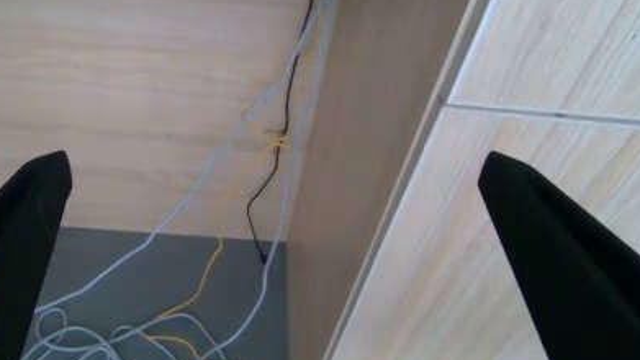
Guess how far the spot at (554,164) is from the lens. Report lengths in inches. 19 inches
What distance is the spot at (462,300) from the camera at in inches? 25 inches
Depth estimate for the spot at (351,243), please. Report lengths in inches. 26 inches
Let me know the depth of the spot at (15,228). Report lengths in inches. 3 inches
